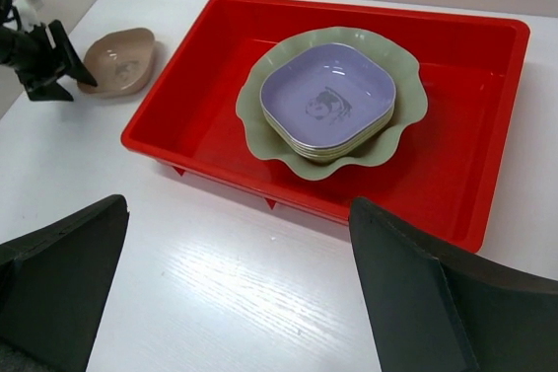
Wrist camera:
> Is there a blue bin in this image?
no
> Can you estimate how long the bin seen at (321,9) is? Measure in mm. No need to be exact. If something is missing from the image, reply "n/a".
429 mm.
